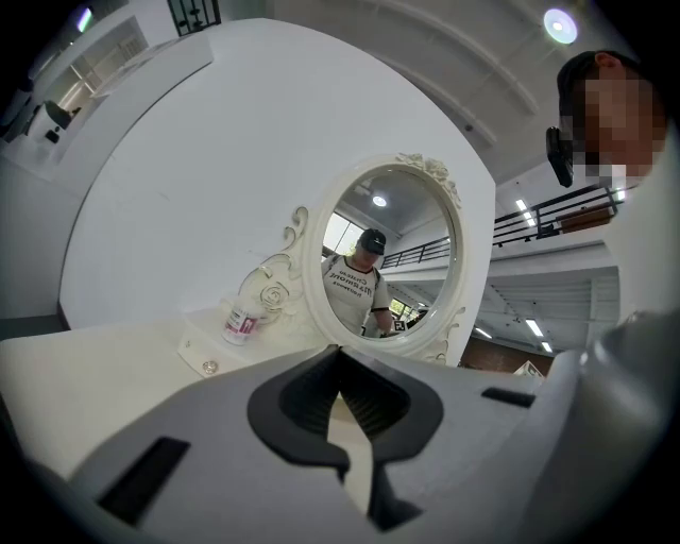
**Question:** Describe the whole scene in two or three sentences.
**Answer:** A gripper with dark jaws points toward a pale surface, where an ornate oval mirror stands near a small white container with pink markings. The mirror reflects a person in a dark cap and a light shirt with dark lettering, and someone whose face is pixelated is at the right edge. Behind them is a large indoor space with white walls, ceiling lights and dark railings.

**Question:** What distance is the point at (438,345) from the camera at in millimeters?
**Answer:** 422

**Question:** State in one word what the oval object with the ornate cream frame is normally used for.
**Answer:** Reflection

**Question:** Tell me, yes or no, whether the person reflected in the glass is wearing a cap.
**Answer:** Yes, a dark cap.

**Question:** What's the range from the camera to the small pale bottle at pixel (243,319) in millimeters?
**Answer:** 234

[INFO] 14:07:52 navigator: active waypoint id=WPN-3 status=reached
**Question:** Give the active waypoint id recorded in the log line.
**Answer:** WPN-3

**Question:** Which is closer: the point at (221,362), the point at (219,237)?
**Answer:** point at (221,362)

